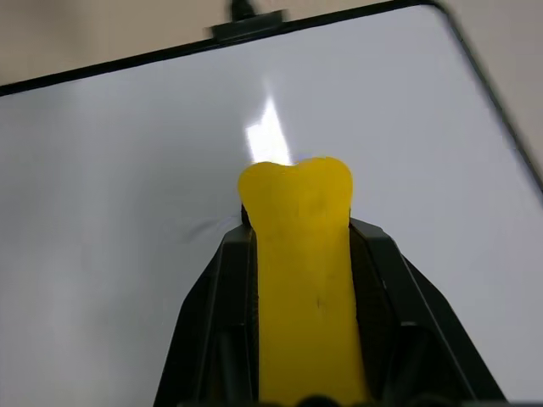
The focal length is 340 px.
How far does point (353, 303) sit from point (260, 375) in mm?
27

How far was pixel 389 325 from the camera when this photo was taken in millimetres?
63

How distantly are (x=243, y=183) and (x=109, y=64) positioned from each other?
8.0 cm

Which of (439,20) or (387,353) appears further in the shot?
(439,20)

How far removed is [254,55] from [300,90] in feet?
0.077

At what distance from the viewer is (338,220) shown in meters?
0.092

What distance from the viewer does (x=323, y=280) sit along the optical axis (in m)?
0.083

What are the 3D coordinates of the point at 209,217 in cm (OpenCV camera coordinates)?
(-1.9, 0.5, 11.4)

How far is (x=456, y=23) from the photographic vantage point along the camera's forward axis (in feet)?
0.446

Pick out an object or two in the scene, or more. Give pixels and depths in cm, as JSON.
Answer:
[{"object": "yellow eraser", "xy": [300, 280], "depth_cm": 8.3}, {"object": "stroke", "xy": [205, 228], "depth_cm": 11.3}]

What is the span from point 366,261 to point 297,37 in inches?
3.93

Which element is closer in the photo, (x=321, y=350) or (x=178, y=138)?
(x=321, y=350)

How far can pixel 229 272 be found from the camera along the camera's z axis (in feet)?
0.238

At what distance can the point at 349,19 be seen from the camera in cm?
13.7

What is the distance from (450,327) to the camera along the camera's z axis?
0.203 ft

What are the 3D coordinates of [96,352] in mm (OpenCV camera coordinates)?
(-51, 45, 99)

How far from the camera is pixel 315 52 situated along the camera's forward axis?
13.3 centimetres

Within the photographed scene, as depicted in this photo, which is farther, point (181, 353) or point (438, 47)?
point (438, 47)
